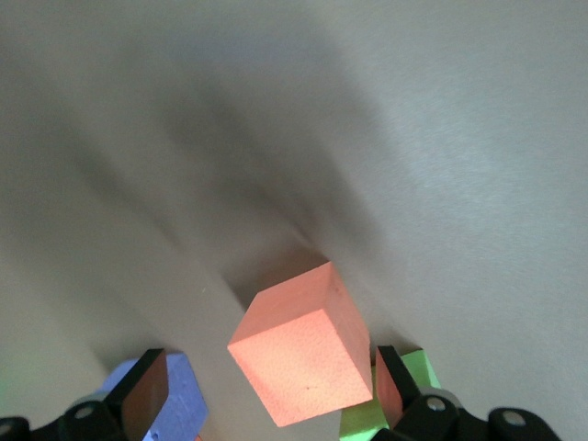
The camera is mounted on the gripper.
fingertip-to-orange block at (302, 354) distance: 3 centimetres
the purple block at (180, 403) L/R of the fingertips: left
in-plane offset from the gripper's centerline to the green cube at (361, 420): right 5 centimetres, down 6 centimetres
forward fingertip travel left to the purple block at (180, 403): 9 centimetres
